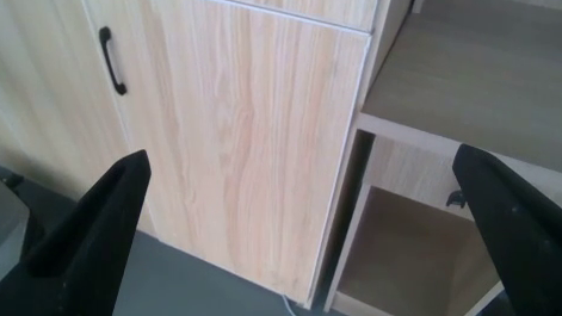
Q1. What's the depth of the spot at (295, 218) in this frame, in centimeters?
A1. I'd estimate 74.4 centimeters.

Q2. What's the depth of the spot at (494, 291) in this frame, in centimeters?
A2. I'd estimate 68.3 centimeters.

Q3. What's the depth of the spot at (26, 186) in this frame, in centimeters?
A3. I'd estimate 135.5 centimeters.

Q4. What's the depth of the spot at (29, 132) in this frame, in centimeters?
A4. I'd estimate 102.3 centimeters.

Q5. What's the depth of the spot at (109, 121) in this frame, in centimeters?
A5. I'd estimate 80.1 centimeters.

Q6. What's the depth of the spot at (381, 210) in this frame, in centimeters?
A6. I'd estimate 107.6 centimeters.

